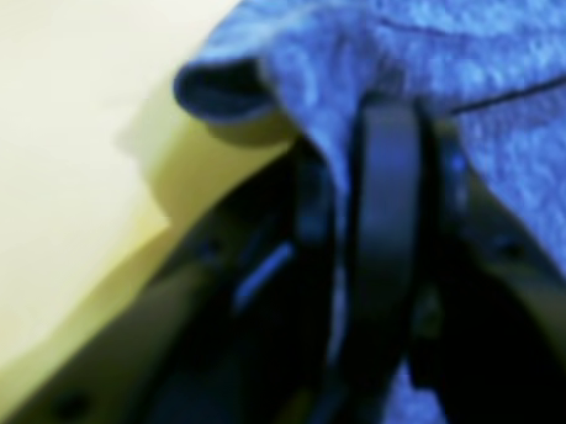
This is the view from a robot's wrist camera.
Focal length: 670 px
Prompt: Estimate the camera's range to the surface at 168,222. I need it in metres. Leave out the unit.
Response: 0.132

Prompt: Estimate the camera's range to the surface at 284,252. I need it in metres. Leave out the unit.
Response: 0.094

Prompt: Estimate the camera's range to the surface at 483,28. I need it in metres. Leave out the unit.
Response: 0.131

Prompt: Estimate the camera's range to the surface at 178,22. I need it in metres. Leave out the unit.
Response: 0.133

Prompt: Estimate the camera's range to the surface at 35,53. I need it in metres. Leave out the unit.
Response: 0.126

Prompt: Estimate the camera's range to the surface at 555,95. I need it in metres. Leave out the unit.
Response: 0.138

